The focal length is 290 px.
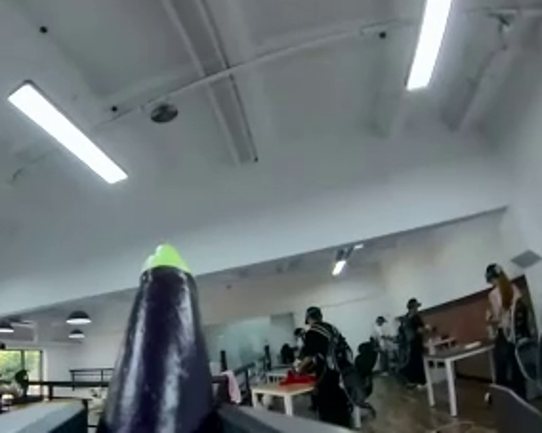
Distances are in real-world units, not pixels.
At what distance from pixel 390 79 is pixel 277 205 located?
1884 millimetres

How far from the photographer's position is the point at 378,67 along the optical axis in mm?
3092

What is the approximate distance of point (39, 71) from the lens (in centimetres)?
197.9

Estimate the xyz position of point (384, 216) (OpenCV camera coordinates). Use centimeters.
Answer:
(128.7, -1.8, 344.3)

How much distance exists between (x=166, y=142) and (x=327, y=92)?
1.916 metres

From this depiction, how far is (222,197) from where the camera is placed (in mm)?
3714

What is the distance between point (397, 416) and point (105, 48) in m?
5.770

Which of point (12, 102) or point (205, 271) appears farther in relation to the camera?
point (205, 271)

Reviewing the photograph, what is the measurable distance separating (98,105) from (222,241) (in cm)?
209.5

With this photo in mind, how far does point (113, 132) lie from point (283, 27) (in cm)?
206.3

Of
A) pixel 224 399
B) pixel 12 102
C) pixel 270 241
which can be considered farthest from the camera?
pixel 270 241

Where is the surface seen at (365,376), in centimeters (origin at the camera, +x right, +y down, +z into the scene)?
(165.1, 244.0, 437.9)

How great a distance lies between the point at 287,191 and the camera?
12.036ft

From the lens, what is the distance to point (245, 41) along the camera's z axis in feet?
7.622

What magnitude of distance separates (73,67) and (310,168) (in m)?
2.852

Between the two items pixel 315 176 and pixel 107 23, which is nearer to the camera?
pixel 107 23

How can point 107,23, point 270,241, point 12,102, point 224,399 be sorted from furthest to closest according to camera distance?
point 270,241
point 224,399
point 107,23
point 12,102

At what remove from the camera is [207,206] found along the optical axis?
3.674m

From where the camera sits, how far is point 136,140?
3.161 m

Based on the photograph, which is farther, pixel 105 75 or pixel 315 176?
pixel 315 176

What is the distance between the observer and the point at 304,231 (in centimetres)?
344.3

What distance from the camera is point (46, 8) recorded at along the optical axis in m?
1.588

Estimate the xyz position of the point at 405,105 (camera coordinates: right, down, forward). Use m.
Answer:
(1.564, -1.245, 3.375)
